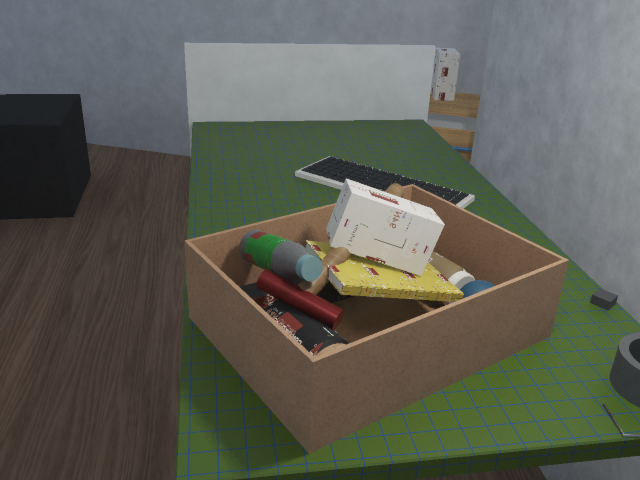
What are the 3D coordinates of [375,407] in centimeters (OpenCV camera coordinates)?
(6.1, 18.5, 70.5)

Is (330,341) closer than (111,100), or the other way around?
(330,341)

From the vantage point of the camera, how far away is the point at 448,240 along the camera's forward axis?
99.4 cm

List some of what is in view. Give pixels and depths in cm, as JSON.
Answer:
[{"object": "bottle", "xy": [279, 256], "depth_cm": 77.4}, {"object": "book", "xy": [384, 279], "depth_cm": 80.8}]

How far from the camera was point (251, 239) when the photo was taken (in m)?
0.84

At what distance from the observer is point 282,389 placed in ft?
2.26

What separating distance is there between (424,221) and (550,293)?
0.625 ft

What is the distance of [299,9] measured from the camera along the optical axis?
2998 millimetres

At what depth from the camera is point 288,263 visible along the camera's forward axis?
76.6 cm

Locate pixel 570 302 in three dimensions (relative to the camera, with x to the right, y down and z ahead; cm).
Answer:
(37.7, 9.4, 96.0)

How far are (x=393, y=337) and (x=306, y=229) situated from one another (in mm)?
307

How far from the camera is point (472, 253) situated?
3.140 ft

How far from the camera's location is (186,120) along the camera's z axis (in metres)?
3.40

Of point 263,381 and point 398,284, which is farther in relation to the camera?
point 398,284

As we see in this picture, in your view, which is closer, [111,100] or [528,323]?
[528,323]

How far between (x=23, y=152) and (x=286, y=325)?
2221mm

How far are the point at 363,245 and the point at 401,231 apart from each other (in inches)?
2.06

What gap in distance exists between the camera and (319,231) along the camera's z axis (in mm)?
956
